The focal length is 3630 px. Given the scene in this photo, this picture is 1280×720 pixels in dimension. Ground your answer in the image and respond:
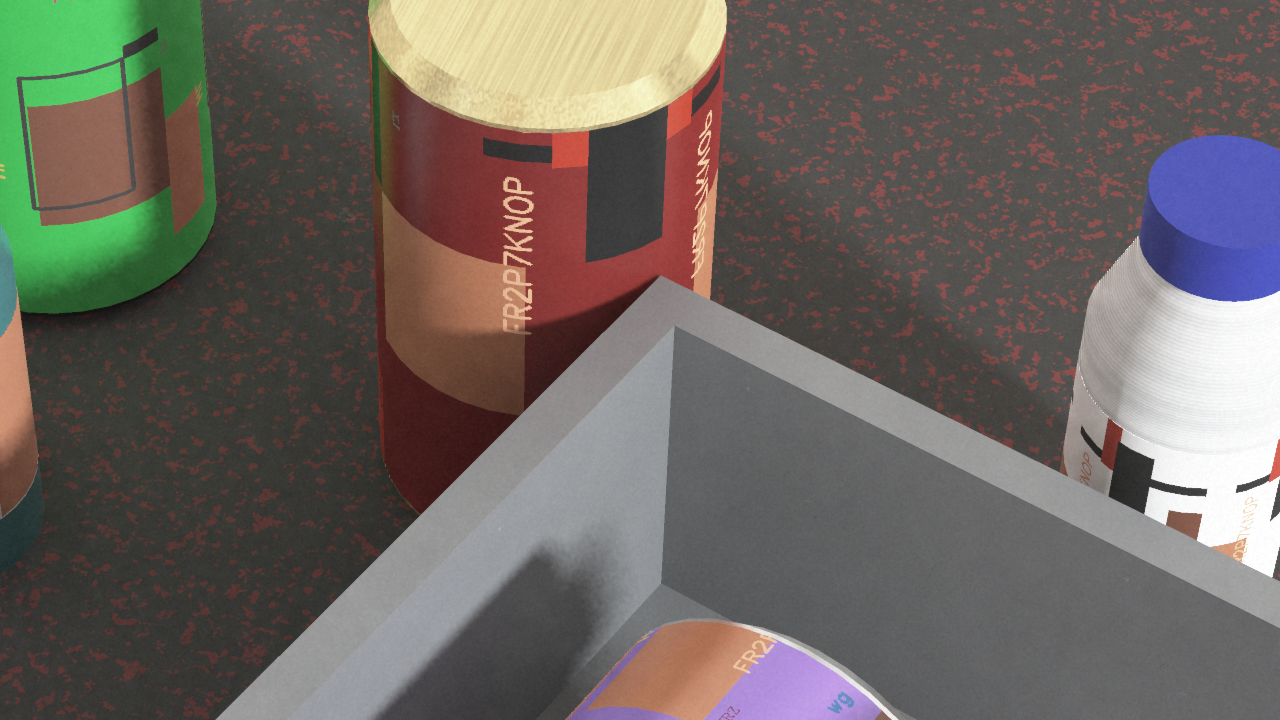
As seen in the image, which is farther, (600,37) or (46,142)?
(46,142)

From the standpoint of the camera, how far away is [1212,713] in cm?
64.6

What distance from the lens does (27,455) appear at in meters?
0.713

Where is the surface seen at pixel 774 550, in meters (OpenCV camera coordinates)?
(0.026, 0.036, 0.693)

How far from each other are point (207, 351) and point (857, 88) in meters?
0.168

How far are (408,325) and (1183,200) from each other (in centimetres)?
15.1

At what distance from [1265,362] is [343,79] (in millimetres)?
261

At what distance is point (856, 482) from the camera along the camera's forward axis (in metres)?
0.666

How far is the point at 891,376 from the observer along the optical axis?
76.9cm

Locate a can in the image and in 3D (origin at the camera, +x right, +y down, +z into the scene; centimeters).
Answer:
(526, 200), at (-2.1, -2.9, 65.6)

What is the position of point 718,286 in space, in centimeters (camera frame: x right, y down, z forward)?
(1.7, -1.6, 78.6)

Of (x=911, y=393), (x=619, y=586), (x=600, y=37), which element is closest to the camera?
(x=600, y=37)

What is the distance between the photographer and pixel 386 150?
2.202 feet

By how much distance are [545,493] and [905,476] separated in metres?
0.065

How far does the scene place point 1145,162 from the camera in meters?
0.819

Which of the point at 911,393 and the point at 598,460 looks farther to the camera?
the point at 911,393

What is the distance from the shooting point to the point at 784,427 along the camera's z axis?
66.9 centimetres

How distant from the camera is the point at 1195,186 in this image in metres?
0.648
